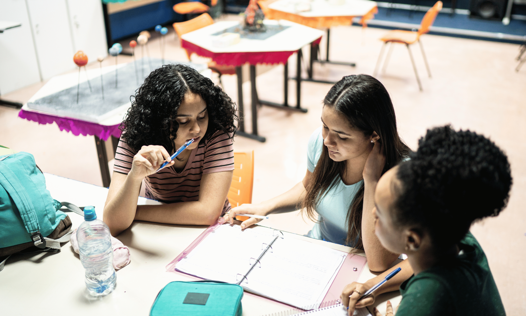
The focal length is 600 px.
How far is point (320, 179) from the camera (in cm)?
157.0
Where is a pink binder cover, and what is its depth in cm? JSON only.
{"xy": [333, 289], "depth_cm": 129.6}
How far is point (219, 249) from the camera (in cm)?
141.5
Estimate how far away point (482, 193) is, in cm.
97.7
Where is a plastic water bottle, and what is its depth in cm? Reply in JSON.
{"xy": [97, 254], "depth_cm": 130.6}
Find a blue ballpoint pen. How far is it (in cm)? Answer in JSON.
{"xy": [379, 284], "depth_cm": 122.9}
